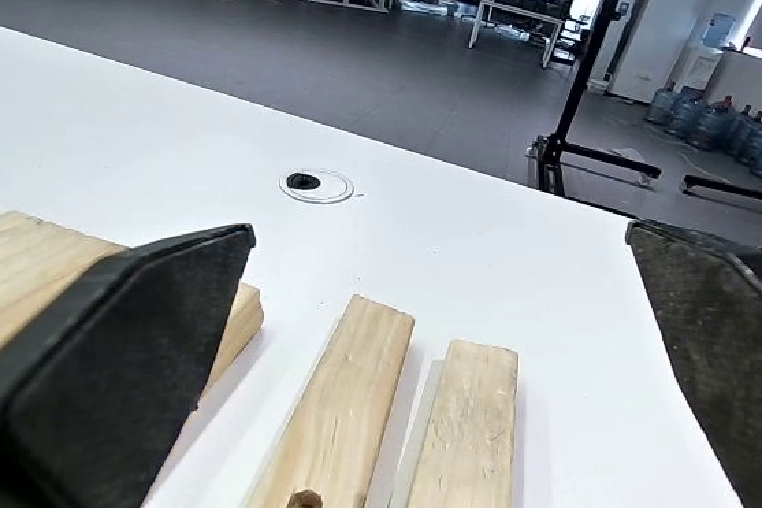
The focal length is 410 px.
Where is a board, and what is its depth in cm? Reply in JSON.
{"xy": [316, 474], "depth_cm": 14.4}
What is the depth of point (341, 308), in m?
0.24
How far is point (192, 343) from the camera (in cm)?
7.3
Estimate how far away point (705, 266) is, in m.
0.07
